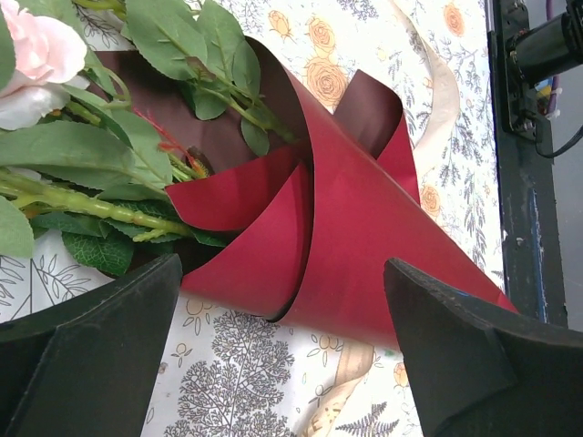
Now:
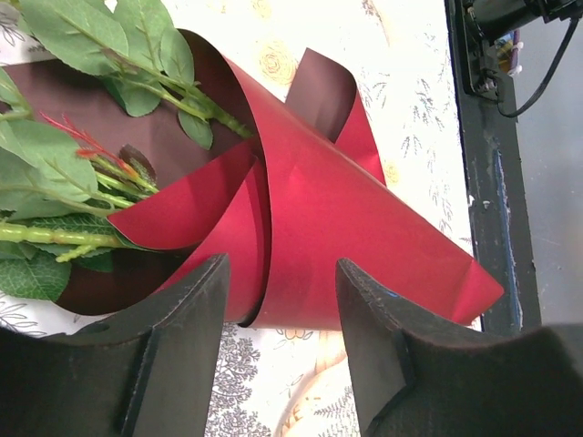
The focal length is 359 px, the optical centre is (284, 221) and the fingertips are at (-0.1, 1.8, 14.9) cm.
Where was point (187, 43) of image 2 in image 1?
[257, 59]
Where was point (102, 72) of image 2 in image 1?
[181, 77]
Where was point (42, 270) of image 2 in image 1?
[109, 249]
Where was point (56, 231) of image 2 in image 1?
[136, 213]
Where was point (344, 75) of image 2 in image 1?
[391, 97]
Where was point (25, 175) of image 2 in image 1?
[119, 158]
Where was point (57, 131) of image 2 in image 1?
[146, 124]
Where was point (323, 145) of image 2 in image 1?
[366, 158]
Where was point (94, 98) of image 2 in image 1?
[168, 100]
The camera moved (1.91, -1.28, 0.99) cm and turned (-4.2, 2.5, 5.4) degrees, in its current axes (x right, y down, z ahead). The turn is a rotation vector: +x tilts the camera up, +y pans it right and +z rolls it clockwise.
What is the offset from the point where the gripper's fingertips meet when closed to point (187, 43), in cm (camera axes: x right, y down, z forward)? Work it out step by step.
Same point in image 1: (257, 59)
Lens distortion: small
With the camera's turn undone = (257, 59) rotated by (4.2, -2.5, -5.4) degrees = (223, 29)
Parallax in x = 223 - 187 = 36 px
Pixels from centre = 223 - 284 = -61 px
Depth = (focal length × move right - pixels from centre × move ahead) / parallax = (359 × 1.91 - (-61) × 0.99) / 36 = (685.69 - (-60.39)) / 36 = 746.08 / 36 = 20.7 cm
Right of the camera ≈ -5.7 cm
Down from the camera ≈ -10.4 cm
Offset = (right, down, depth) - fingertips = (-5.7, -10.4, 20.7) - (-0.1, 1.8, 14.9) = (-5.6, -12.2, 5.8) cm
Between the fingers? no
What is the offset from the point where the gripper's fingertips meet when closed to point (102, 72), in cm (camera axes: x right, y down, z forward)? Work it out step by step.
Same point in image 1: (181, 77)
Lens distortion: small
With the camera's turn undone = (181, 77) rotated by (4.2, -2.5, -5.4) degrees = (145, 55)
Parallax in x = 145 - 102 = 43 px
Pixels from centre = 145 - 284 = -139 px
Depth = (focal length × move right - pixels from centre × move ahead) / parallax = (359 × 1.91 - (-139) × 0.99) / 43 = (685.69 - (-137.61)) / 43 = 823.3 / 43 = 19.1 cm
Right of the camera ≈ -9.8 cm
Down from the camera ≈ -8.1 cm
Offset = (right, down, depth) - fingertips = (-9.8, -8.1, 19.1) - (-0.1, 1.8, 14.9) = (-9.7, -9.9, 4.2) cm
Between the fingers? no
